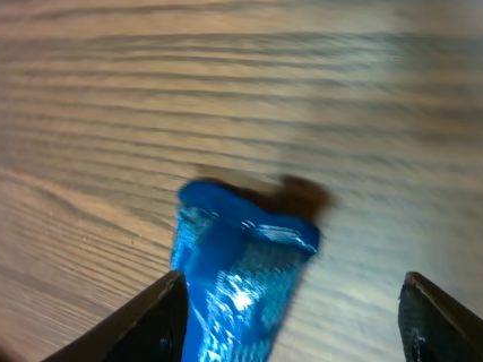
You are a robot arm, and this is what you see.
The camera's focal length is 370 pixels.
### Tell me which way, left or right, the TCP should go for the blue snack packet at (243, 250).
Left.

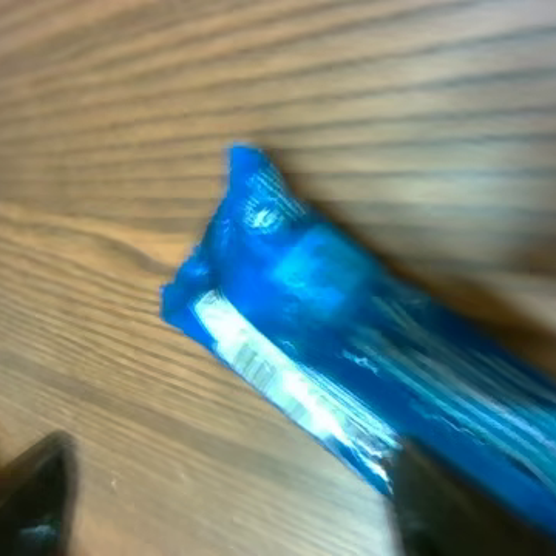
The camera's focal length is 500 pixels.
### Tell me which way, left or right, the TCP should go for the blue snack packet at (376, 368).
Right.

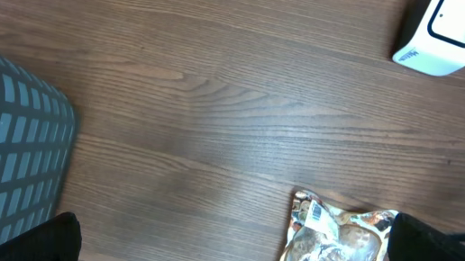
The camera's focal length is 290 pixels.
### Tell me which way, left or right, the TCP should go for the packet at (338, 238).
Right.

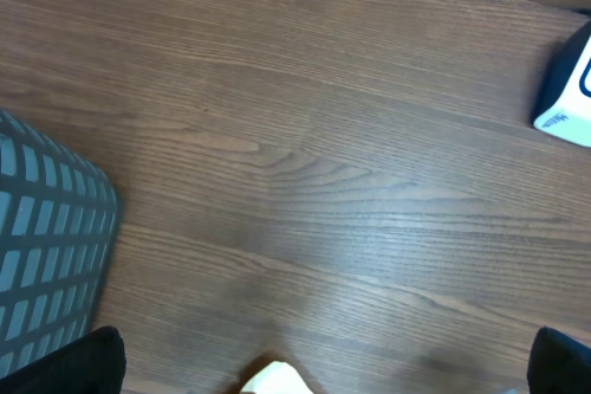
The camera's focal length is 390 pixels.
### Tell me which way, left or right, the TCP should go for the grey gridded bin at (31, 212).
Left.

